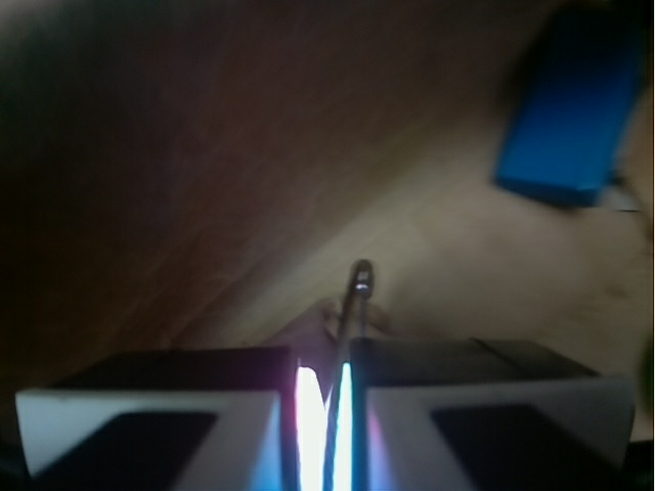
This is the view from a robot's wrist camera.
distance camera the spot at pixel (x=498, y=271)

0.116 meters

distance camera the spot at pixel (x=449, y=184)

0.120 meters

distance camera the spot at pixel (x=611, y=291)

0.109 meters

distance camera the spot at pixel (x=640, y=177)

0.107 meters

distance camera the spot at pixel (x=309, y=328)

0.124 meters

